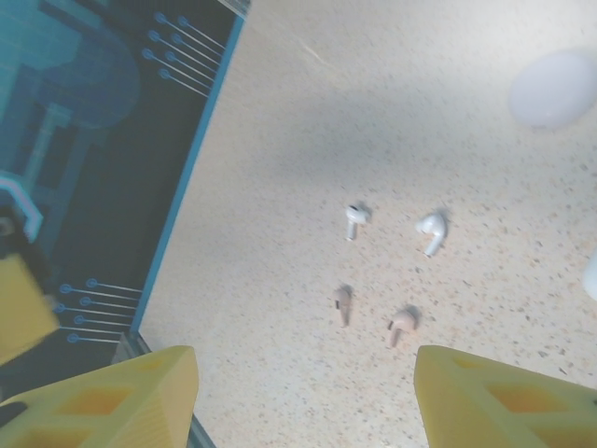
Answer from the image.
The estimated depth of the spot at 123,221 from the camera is 71.1 centimetres.
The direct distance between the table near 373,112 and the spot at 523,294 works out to 22.2 centimetres.
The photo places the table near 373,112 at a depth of 36.7 centimetres.
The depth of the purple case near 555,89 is 22.3 centimetres.
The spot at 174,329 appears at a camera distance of 56.6 centimetres.
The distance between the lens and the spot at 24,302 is 13.4 centimetres.
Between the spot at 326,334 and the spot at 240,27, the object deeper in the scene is the spot at 240,27.
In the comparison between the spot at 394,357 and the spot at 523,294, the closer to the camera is the spot at 523,294.
